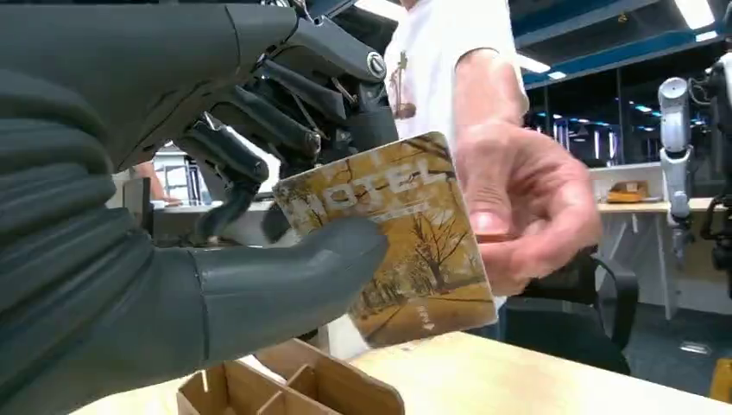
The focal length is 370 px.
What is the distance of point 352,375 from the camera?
27.4cm

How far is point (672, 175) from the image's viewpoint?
1.570 metres

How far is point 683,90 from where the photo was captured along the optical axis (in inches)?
59.43
